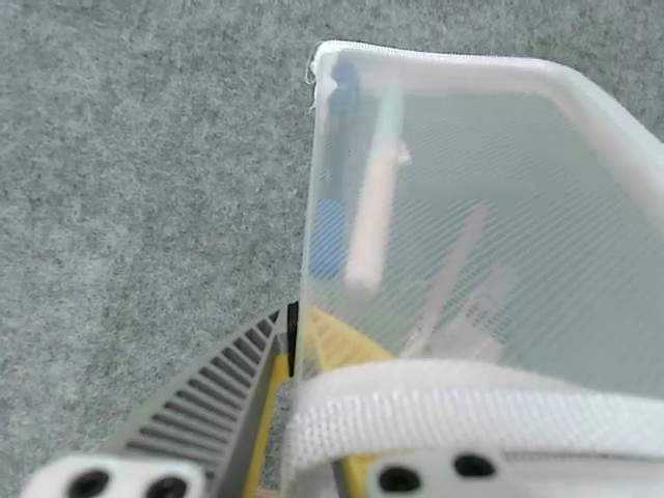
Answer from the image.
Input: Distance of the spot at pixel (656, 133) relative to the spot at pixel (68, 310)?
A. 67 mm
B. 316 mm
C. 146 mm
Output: B.
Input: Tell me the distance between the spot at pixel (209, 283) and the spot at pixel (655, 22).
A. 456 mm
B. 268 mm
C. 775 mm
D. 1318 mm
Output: B.
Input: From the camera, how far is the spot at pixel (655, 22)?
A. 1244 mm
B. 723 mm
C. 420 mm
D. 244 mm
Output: D.
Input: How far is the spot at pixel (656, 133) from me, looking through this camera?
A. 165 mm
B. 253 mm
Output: B.
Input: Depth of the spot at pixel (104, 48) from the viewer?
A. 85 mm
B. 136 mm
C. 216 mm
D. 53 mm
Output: C.
